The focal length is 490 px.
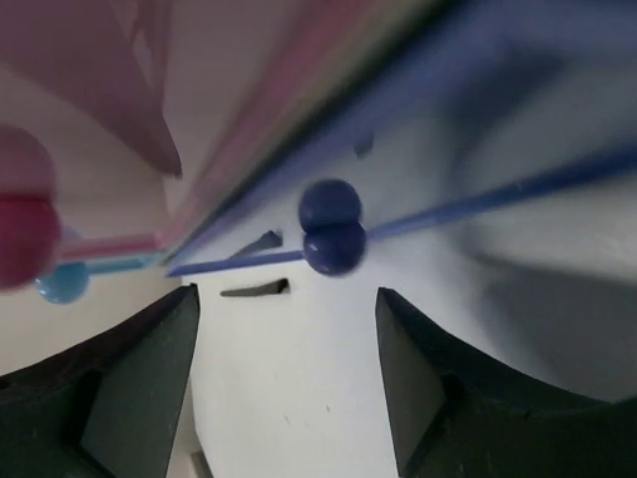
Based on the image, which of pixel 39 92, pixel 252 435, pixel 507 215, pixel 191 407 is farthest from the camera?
pixel 191 407

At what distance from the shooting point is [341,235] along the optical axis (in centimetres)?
14.2

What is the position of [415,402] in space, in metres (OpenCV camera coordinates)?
(0.019, 0.031, 0.095)

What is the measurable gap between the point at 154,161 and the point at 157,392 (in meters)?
0.052

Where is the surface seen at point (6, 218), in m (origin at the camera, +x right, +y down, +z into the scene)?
(-0.052, -0.003, 0.080)

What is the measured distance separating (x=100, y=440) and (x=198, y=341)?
0.594 m

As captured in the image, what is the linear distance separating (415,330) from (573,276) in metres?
0.042

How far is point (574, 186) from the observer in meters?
0.114

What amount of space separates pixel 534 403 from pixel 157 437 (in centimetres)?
7.9

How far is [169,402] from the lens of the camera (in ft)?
0.384

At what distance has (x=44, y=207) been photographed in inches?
3.45

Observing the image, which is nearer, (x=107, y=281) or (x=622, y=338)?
(x=622, y=338)

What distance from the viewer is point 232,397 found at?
484mm

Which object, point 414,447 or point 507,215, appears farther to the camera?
point 507,215

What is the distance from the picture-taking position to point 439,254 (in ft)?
0.535

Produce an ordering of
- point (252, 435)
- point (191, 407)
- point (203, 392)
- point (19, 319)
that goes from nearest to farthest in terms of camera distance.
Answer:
point (252, 435) → point (203, 392) → point (19, 319) → point (191, 407)

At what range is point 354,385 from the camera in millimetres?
231

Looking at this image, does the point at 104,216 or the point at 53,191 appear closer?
the point at 53,191

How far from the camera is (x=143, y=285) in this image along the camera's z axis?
29.85 inches

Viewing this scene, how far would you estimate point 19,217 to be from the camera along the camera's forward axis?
82 millimetres

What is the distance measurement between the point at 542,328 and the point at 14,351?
0.773 meters

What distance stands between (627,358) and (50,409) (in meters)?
0.111

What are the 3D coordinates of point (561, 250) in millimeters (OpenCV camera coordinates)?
(58, 3, 120)
